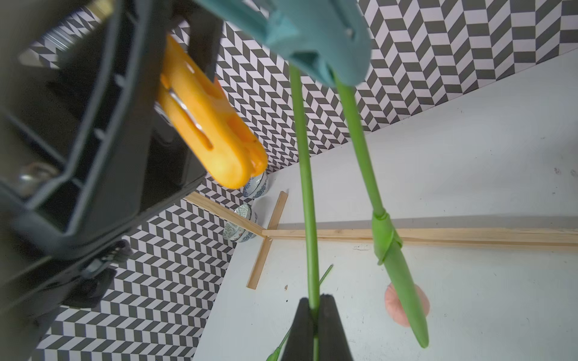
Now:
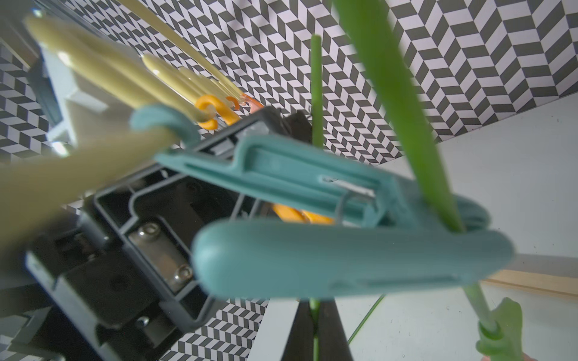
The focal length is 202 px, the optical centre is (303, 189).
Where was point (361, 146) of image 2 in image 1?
[311, 132]
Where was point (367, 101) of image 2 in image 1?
[316, 86]
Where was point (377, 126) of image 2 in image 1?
[325, 112]
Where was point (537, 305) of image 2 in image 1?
[444, 255]
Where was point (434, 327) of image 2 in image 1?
[370, 285]
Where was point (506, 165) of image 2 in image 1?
[426, 147]
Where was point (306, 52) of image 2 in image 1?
hidden
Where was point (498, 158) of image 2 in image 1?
[421, 141]
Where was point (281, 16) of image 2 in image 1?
out of view
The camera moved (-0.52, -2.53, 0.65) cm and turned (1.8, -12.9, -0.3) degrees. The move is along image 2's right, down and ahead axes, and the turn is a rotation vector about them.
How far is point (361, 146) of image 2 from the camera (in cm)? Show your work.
Same point in image 1: (311, 132)
Lens distortion: small
Corrected for the turn = (311, 132) rotated by (-1.8, 12.9, 0.3) degrees = (358, 137)
Parallax in y = 137 - 146 = -9 px, too small to triangulate
Depth ~ 56.1 cm
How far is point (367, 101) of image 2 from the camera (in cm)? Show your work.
Same point in image 1: (316, 86)
Lens distortion: small, but non-square pixels can throw off triangulation
Depth ~ 44.2 cm
